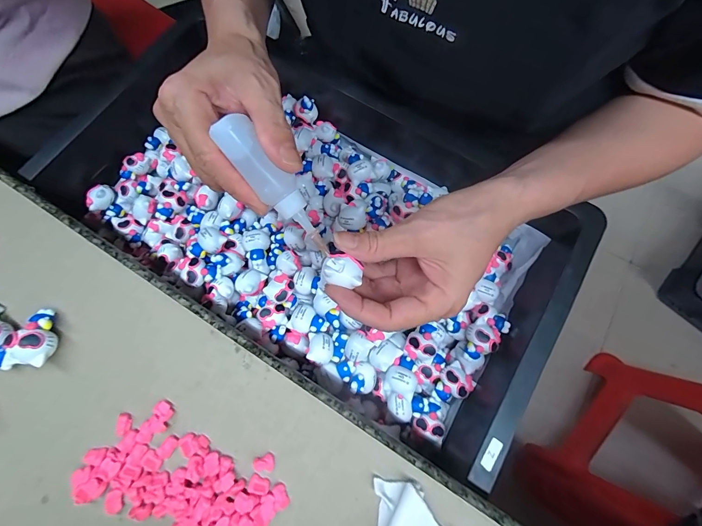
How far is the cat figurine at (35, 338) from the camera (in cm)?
22.1
